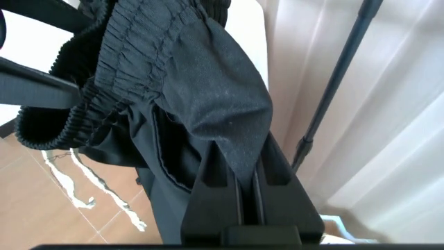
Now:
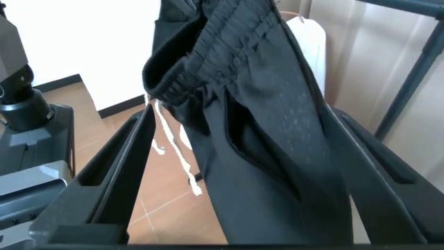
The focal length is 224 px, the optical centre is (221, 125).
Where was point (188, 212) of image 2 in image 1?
[143, 216]
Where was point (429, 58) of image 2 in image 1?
[364, 23]
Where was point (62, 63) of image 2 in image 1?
out of view
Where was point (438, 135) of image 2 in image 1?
[358, 88]
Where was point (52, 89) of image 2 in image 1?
out of view
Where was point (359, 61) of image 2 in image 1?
[283, 28]
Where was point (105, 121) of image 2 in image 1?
[6, 141]
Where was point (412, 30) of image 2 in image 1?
out of view
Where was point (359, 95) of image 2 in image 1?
[288, 61]
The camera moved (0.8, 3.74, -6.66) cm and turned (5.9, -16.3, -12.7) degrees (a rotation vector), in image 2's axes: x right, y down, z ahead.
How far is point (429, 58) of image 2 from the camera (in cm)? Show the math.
In image 1: (364, 23)
Lens distortion: small
With the camera's turn undone = (364, 23) rotated by (-5.9, 16.3, 12.7) degrees = (492, 74)
Disparity in x = 492 - 429 = 63 px
Pixels from centre = 492 - 221 = 271 px
Depth = (focal length * move right - pixels from centre * move ahead) / disparity = (224 * 0.8 - 271 * (-6.66)) / 63 = (179.2 - (-1804.86)) / 63 = 1984.06 / 63 = 31.5 cm
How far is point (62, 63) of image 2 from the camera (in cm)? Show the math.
In image 1: out of view, so can't triangulate
Estimated depth ≈ 193.4 cm
